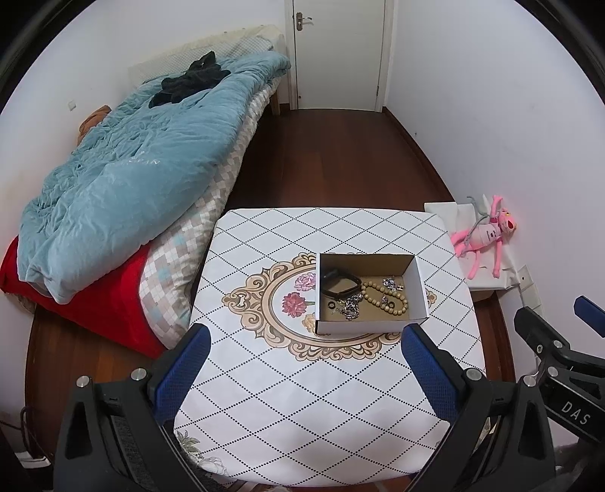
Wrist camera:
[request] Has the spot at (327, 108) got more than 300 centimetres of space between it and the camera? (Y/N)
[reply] N
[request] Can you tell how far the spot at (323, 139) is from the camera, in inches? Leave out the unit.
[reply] 63.5
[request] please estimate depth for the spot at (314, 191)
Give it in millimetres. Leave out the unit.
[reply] 1264
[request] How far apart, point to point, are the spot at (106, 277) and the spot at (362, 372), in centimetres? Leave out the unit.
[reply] 55.2
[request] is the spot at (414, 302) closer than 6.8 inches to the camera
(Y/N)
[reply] N
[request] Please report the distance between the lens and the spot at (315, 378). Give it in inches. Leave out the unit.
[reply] 13.4
